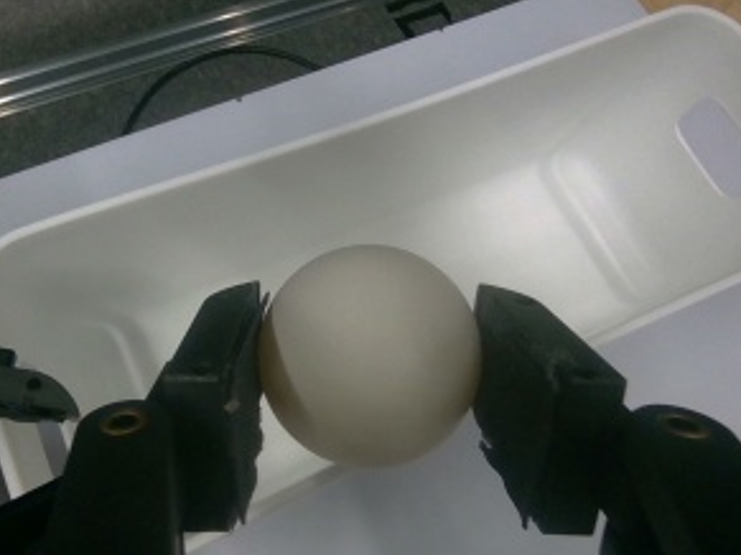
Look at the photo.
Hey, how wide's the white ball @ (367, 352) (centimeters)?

3.7 centimeters

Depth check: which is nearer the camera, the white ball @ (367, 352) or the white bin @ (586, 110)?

The white ball

